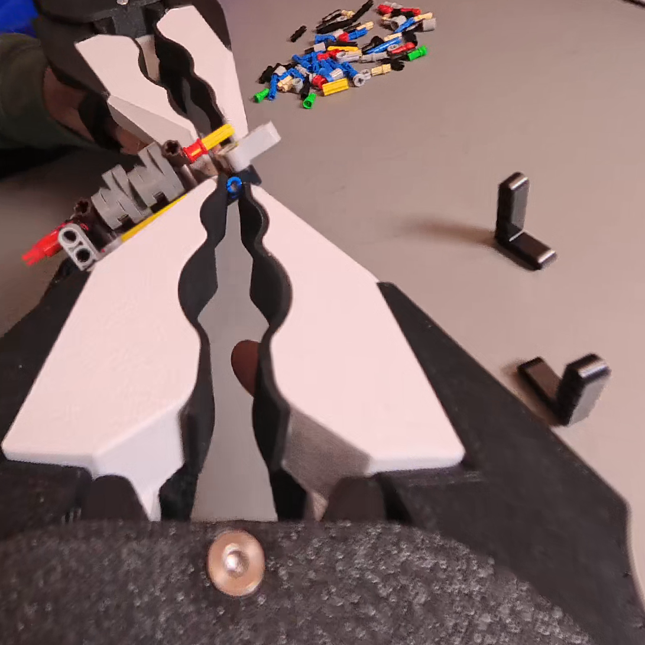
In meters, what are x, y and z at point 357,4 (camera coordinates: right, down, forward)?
(0.029, -0.258, 0.354)

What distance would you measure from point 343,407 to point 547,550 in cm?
2.7

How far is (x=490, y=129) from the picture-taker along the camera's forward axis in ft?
0.848

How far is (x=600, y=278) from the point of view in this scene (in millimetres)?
209

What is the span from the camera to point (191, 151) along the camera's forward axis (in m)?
0.172

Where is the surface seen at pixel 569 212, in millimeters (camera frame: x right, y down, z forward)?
(106, -51, 226)

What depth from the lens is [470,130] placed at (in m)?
0.262

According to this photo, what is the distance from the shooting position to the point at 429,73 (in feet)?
0.958

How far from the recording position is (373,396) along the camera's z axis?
0.078 meters

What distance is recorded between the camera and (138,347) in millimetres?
77

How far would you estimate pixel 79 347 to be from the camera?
2.97 inches

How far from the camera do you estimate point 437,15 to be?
0.322 meters

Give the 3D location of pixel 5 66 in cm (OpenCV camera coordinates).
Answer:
(-22.6, -18.1, 27.9)
